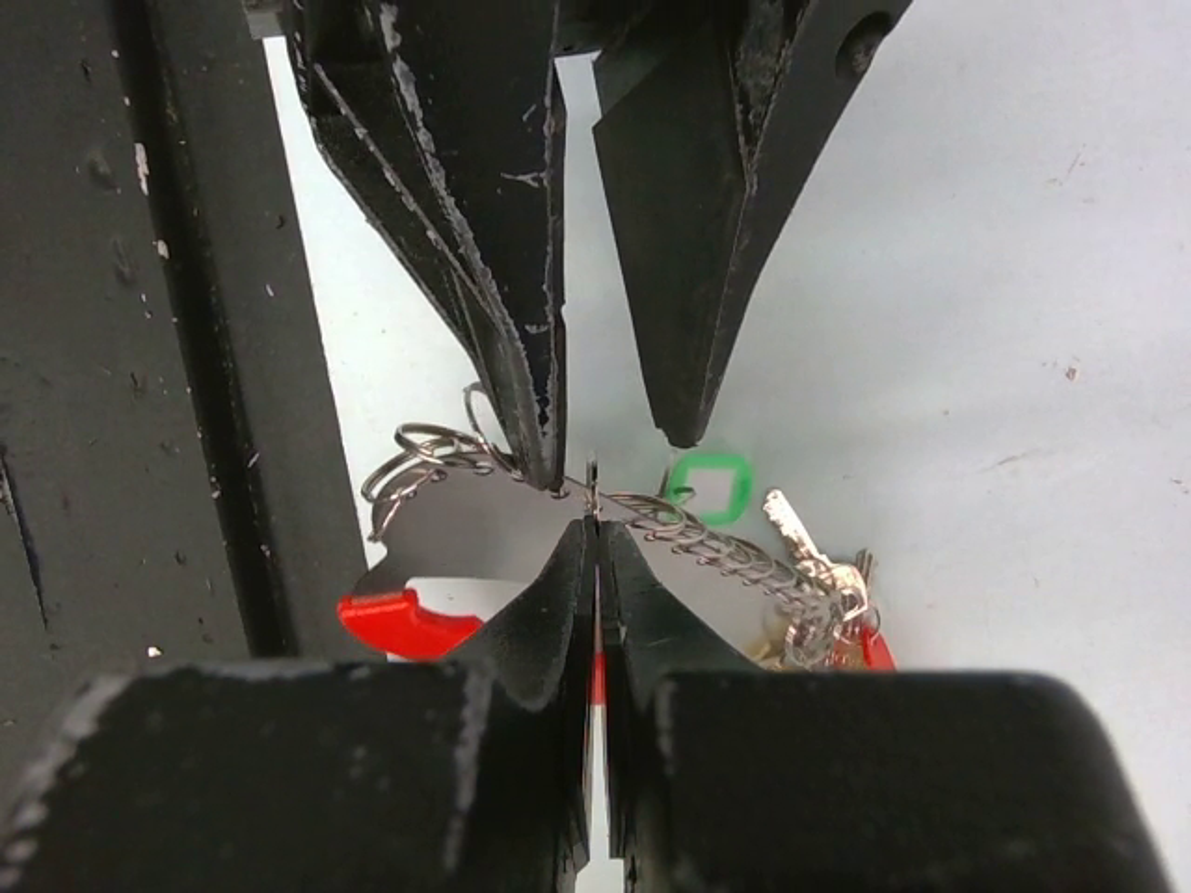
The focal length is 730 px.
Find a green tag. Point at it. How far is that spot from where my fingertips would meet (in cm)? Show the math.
Where the fingertips would meet: at (598, 534), depth ≈ 14.9 cm
Green tag: at (717, 479), depth ≈ 24.5 cm
Forward = object depth - fingertip depth = 24.5 - 14.9 = 9.6 cm
Right of the fingertips ≈ 3.9 cm
Down from the fingertips ≈ -0.8 cm
Total distance = sqrt(forward^2 + right^2 + down^2) = sqrt(9.6^2 + 3.9^2 + (-0.8)^2) = 10.4 cm
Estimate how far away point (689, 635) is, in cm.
8.6
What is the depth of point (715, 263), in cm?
11.5
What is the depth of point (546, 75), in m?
0.08
